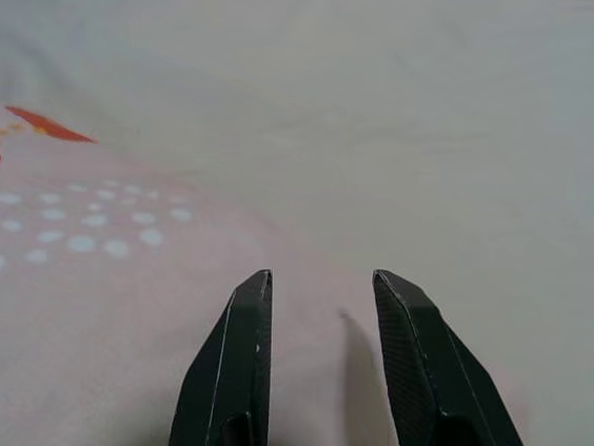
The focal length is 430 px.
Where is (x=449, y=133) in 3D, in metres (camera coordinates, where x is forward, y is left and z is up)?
(0.319, -0.112, 0.066)

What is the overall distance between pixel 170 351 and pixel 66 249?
0.143ft

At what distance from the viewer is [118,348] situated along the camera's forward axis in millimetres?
104

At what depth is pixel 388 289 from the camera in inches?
3.99

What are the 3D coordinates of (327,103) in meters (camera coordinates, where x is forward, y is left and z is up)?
(0.349, -0.024, 0.097)

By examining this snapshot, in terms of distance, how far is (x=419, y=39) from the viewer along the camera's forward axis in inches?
15.81

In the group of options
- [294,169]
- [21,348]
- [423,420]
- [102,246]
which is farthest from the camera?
[294,169]

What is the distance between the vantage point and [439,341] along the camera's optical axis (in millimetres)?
80

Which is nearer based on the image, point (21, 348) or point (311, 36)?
point (21, 348)

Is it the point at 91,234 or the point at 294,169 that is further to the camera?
the point at 294,169

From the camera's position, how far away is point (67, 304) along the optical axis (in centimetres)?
10.6

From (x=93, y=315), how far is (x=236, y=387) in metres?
0.055

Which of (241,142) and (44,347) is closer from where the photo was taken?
(44,347)

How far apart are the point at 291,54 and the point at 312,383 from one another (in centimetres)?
34.8

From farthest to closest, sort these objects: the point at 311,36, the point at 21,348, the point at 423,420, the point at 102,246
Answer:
the point at 311,36 → the point at 102,246 → the point at 21,348 → the point at 423,420

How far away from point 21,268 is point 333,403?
0.090 m

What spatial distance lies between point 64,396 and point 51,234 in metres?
0.052

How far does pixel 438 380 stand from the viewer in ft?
0.238

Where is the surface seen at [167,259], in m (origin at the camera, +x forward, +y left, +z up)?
(0.131, 0.040, -0.011)

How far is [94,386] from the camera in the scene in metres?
0.095

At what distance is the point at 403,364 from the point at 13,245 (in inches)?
4.20

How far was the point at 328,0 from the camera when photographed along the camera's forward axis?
46.1 cm

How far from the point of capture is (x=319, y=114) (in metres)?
0.341
